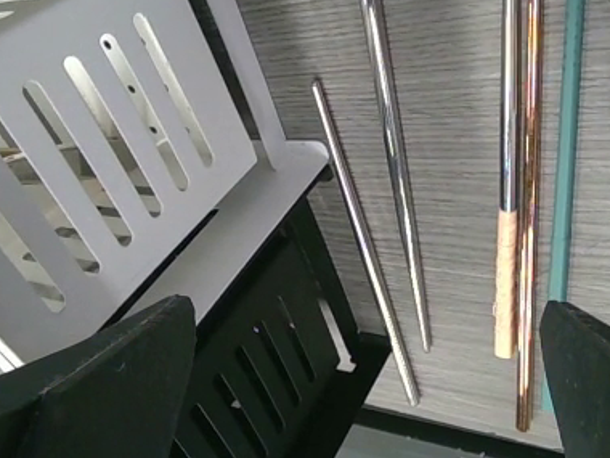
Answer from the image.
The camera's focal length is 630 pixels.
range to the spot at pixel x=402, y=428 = 35.7 cm.
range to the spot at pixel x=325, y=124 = 22.8 cm.
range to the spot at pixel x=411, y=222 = 24.0 cm.
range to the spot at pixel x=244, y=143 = 21.9 cm.
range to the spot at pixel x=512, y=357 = 26.6 cm.
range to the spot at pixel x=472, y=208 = 22.3 cm.
